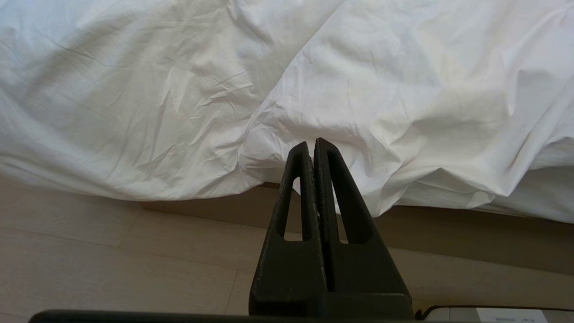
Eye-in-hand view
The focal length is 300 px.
I want the depth gap: how far behind pixel column 549, row 161 is pixel column 387, row 235?
A. 491 mm
B. 2127 mm
C. 1022 mm
D. 236 mm
-> A.
Depth reading at pixel column 475, row 97?
A. 2501 mm
B. 266 mm
C. 1185 mm
D. 561 mm
-> B.
Guess how far pixel column 78, row 81 is from the lens.
A. 223 mm
B. 426 mm
-> B.
